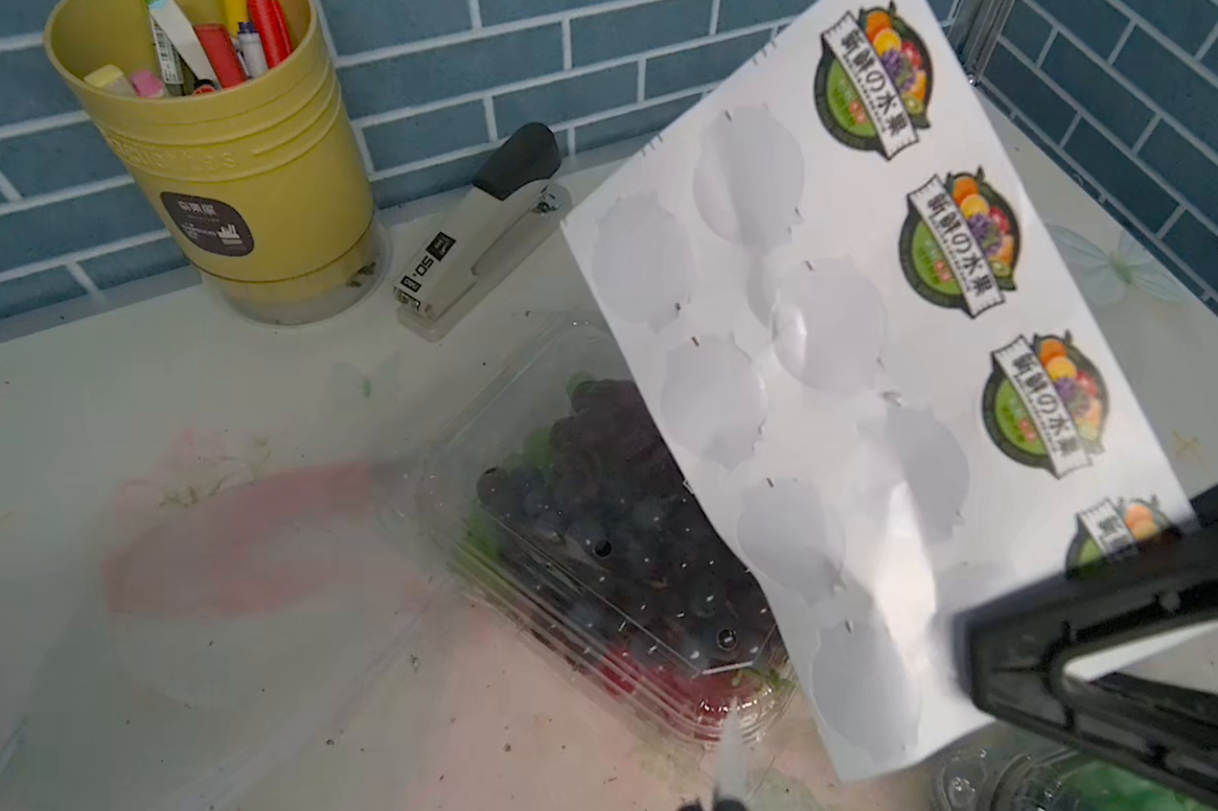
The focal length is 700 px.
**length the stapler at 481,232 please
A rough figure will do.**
Approximately 15 cm.

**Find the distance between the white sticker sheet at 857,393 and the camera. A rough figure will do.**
Approximately 14 cm.

